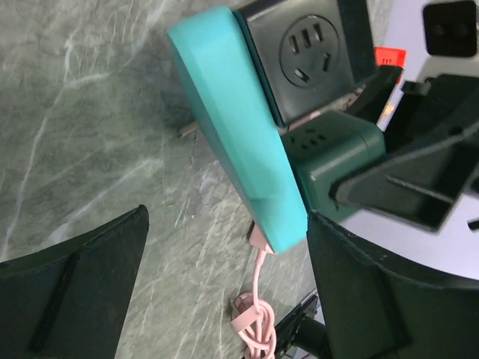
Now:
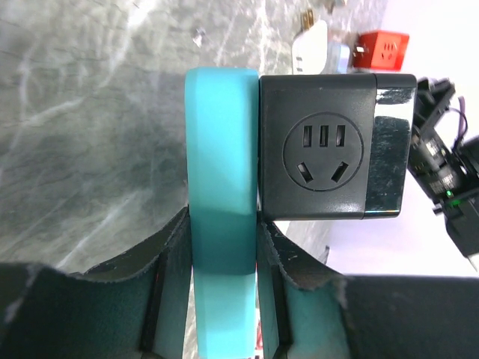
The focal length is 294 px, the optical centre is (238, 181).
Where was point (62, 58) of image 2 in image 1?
[96, 40]
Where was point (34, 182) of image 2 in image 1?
[68, 134]
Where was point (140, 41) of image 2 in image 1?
[155, 35]
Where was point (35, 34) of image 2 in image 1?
[78, 20]
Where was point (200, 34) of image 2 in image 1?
hidden
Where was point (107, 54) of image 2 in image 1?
[129, 41]
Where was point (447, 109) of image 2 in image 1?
hidden
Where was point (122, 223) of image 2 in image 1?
[135, 185]
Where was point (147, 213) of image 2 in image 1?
[157, 181]
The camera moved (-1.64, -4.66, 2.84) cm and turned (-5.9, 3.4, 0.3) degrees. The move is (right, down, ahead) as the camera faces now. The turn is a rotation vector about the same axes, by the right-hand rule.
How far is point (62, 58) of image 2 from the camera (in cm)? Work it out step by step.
Same point in image 1: (96, 40)
Lens distortion: small
Without the rotation = (96, 40) rotated by (5.9, -3.4, -0.3) degrees = (64, -4)
Parallax in y = -4 − 58 = -62 px
Pixels from centre = -4 − 181 = -185 px
Depth = (focal length × move down − pixels from centre × move ahead) ÷ parallax = (294 × (-4.66) − (-185) × 2.84) ÷ (-62) = (-1370.04 − (-525.4)) ÷ (-62) = -844.64 ÷ (-62) = 13.6 cm
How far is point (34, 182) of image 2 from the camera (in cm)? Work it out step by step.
Same point in image 1: (68, 134)
Lens distortion: small
Without the rotation = (68, 134) rotated by (5.9, -3.4, -0.3) degrees = (39, 101)
Parallax in y = 101 − 182 = -81 px
Pixels from centre = 101 − 181 = -80 px
Depth = (focal length × move down − pixels from centre × move ahead) ÷ parallax = (294 × (-4.66) − (-80) × 2.84) ÷ (-81) = (-1370.04 − (-227.2)) ÷ (-81) = -1142.84 ÷ (-81) = 14.1 cm
